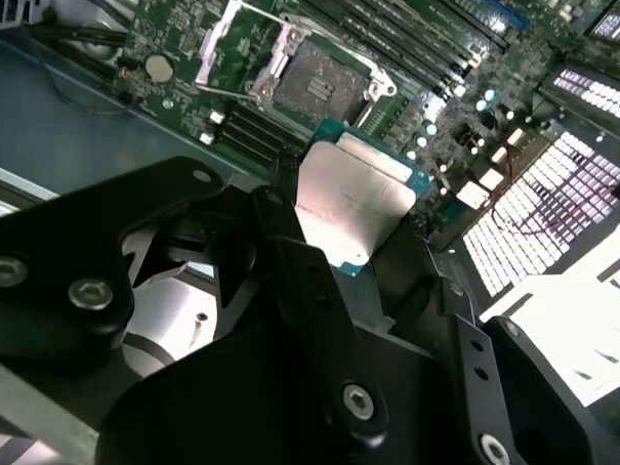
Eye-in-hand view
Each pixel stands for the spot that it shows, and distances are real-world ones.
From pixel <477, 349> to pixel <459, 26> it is 27 centimetres.
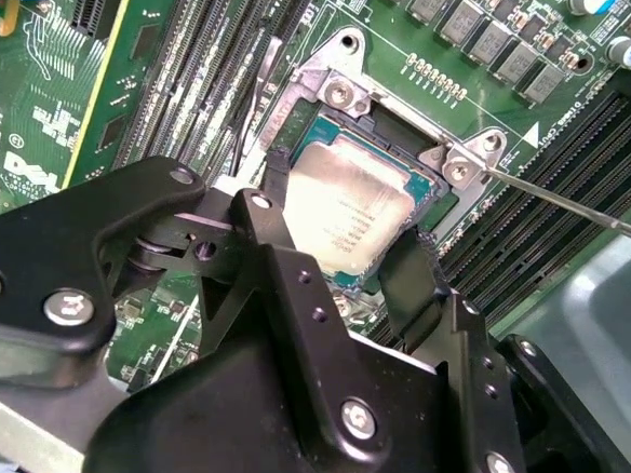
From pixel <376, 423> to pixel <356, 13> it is 11 centimetres.
